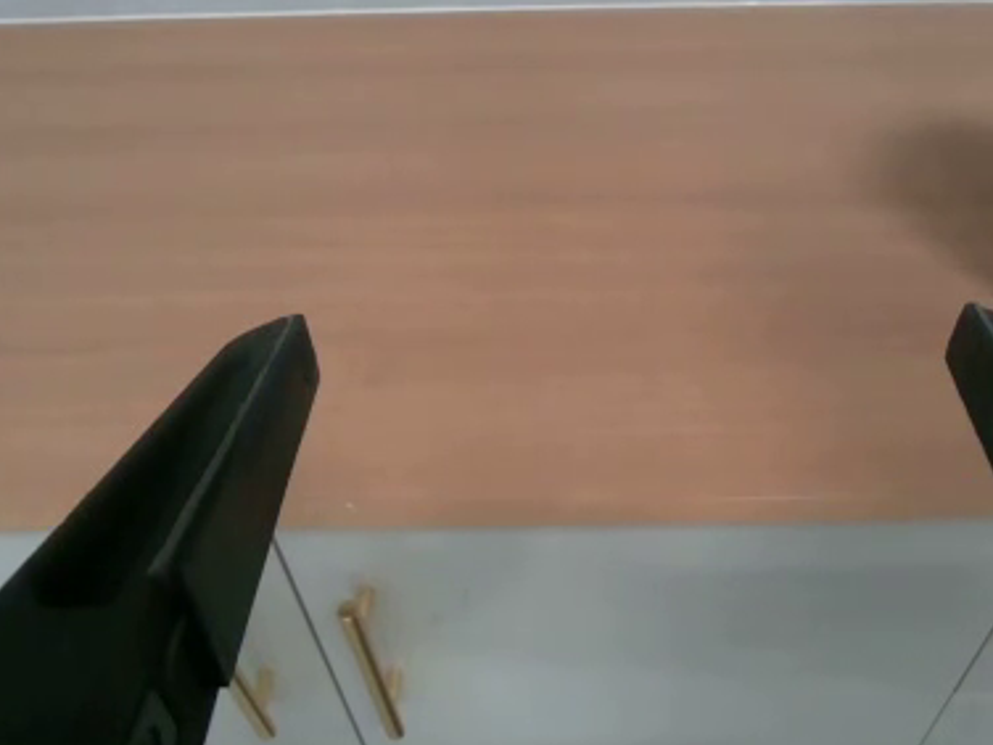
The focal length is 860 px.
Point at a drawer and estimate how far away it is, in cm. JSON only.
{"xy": [661, 672], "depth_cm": 50.9}
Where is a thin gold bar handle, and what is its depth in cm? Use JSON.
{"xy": [355, 608], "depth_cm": 42.9}
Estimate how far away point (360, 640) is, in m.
0.45
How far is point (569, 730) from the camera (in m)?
0.58
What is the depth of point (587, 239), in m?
0.52
